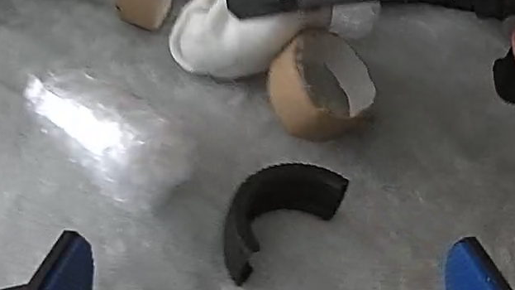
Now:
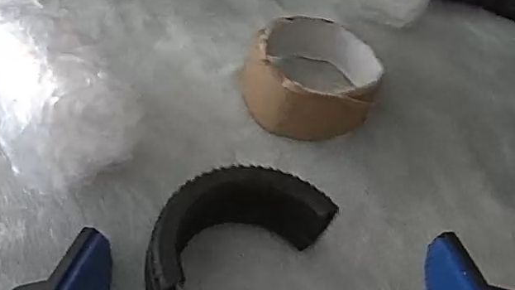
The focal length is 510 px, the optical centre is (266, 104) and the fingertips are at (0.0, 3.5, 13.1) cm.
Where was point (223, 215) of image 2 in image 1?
[268, 205]
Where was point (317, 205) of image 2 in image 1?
[334, 182]
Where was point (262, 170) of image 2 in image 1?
[288, 166]
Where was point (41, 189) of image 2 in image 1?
[135, 212]
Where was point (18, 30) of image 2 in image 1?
[85, 99]
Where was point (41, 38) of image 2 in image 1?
[108, 102]
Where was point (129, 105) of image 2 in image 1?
[185, 138]
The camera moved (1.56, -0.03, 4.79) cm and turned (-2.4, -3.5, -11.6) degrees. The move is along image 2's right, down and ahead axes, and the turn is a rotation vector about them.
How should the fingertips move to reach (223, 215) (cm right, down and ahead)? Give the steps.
In image 1: (268, 205)
Lens distortion: small
Without the rotation = (268, 205) rotated by (2.4, 3.5, 11.6) degrees = (281, 185)
Parallax in x = 281 - 223 = 58 px
Pixels from centre = 281 - 266 = 15 px
Depth = (focal length * move right - pixels from centre * move ahead) / parallax = (510 * 1.56 - 15 * 4.79) / 58 = (795.6 - 71.85) / 58 = 723.75 / 58 = 12.5 cm
Right of the camera = (x - centre x) * depth / focal length = (223 - 266) * 12.5 / 510 = -1.1 cm
Down from the camera = (y - centre y) * depth / focal length = (215 - 104) * 12.5 / 510 = 2.7 cm
From the fingertips = (right, down, depth) - fingertips = (-1.1, 2.7, 12.5) - (0.0, 3.5, 13.1) = (-1.1, -0.8, -0.6) cm
If I closed now, would that point be between the fingertips? yes
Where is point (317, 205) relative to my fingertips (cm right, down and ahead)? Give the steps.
In image 1: (334, 182)
Lens distortion: small
Without the rotation = (334, 182) rotated by (2.4, 3.5, 11.6) degrees = (350, 176)
Parallax in x = 350 - 317 = 33 px
Pixels from centre = 350 - 266 = 84 px
Depth = (focal length * move right - pixels from centre * move ahead) / parallax = (510 * 1.56 - 84 * 4.79) / 33 = (795.6 - 402.36) / 33 = 393.24 / 33 = 11.9 cm
Right of the camera = (x - centre x) * depth / focal length = (317 - 266) * 11.9 / 510 = 1.2 cm
Down from the camera = (y - centre y) * depth / focal length = (205 - 104) * 11.9 / 510 = 2.4 cm
From the fingertips = (right, down, depth) - fingertips = (1.2, 2.4, 11.9) - (0.0, 3.5, 13.1) = (1.2, -1.1, -1.2) cm
If I closed now, would that point be between the fingertips? maybe
